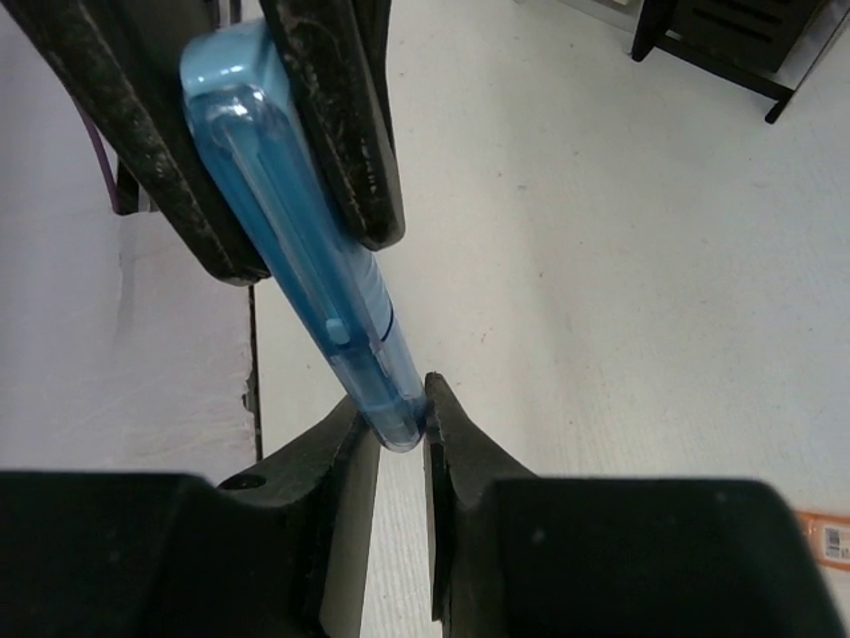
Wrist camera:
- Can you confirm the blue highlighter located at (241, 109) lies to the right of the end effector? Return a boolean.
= False
